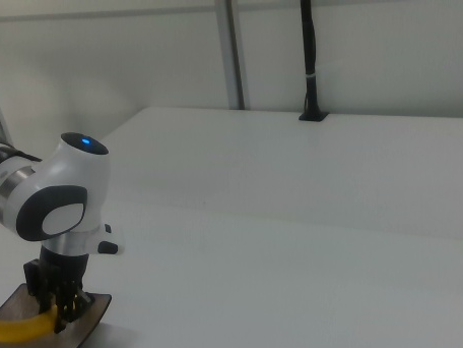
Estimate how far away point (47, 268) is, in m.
0.973
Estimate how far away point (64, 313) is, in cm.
103.5
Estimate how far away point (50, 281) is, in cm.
101.8
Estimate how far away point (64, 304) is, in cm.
102.7
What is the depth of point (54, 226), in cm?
84.8
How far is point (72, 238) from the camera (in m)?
0.933
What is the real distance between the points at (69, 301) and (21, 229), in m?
0.241
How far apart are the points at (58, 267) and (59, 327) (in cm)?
14.1
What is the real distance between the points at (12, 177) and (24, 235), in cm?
7.9
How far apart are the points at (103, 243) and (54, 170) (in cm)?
16.3
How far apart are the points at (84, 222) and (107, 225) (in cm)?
6.6
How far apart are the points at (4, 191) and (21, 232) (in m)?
0.058
